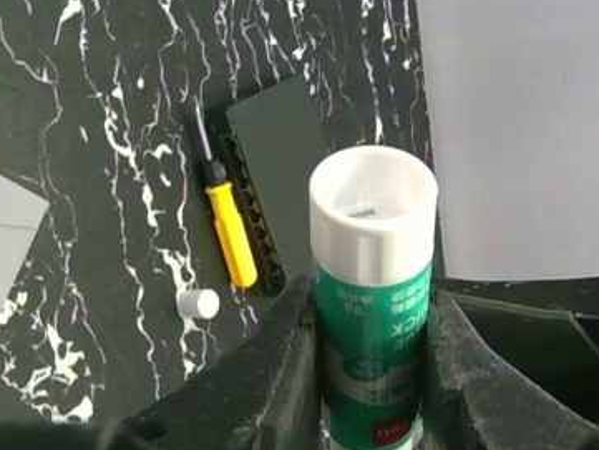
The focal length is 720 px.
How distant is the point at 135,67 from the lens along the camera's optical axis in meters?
0.499

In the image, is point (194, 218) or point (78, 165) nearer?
point (78, 165)

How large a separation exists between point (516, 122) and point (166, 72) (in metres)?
0.437

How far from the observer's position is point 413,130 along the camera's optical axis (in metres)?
0.792

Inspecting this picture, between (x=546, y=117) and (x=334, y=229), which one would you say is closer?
(x=334, y=229)

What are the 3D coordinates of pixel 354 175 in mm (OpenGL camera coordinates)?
(9, 8, -110)

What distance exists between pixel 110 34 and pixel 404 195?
1.374 feet

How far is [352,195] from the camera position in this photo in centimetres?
10.9

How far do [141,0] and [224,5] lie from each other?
0.268 ft

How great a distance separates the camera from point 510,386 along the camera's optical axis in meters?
0.089

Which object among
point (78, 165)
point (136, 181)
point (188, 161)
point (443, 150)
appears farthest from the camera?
point (443, 150)

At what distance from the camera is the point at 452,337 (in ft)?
0.358

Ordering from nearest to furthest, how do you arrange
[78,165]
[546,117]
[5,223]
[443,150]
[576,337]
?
[576,337] → [5,223] → [78,165] → [546,117] → [443,150]

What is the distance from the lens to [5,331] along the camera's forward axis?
42.4 cm

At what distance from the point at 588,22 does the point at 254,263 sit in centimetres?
44.7

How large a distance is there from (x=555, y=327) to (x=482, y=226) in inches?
26.91

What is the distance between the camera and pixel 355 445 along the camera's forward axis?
13.5cm

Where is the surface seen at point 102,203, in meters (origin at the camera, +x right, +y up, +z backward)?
(-0.124, 0.014, -0.475)

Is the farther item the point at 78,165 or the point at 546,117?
the point at 546,117

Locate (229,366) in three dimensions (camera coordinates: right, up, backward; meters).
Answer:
(-0.009, -0.019, -0.100)

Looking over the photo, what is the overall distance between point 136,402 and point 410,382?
395mm

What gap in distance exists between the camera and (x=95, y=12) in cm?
47.8

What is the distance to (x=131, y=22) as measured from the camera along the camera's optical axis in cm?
49.9
